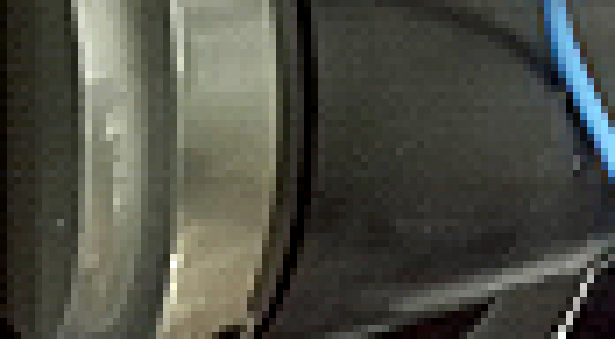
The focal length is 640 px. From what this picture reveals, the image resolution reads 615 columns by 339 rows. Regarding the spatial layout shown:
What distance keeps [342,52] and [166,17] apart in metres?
0.029

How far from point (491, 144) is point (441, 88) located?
1.7cm

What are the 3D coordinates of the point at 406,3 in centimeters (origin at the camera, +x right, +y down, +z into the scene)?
(1.6, -2.7, 10.6)

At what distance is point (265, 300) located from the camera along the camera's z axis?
0.106 m

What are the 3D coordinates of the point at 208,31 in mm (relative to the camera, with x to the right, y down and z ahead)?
(-13, -19, 84)

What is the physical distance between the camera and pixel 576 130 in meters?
0.133

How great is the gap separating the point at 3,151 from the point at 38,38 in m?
0.031

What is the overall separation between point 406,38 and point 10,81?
0.070 m

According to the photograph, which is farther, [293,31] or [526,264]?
[526,264]

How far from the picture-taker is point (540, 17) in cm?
12.4

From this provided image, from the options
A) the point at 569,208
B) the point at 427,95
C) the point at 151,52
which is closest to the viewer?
the point at 151,52

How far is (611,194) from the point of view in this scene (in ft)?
0.486

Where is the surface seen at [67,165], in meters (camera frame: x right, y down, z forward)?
(-0.037, -0.001, 0.095)

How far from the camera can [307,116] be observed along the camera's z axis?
9.7cm

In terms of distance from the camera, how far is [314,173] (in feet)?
0.322

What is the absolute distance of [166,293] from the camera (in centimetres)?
9.3

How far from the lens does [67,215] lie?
9.7 cm

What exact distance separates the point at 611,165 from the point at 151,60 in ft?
0.324

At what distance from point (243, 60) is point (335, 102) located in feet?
0.057

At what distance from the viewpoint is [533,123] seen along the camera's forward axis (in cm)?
12.5

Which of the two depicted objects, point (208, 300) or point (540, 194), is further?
point (540, 194)

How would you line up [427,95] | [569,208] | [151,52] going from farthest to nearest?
[569,208] > [427,95] > [151,52]

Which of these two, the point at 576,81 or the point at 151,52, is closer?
the point at 151,52
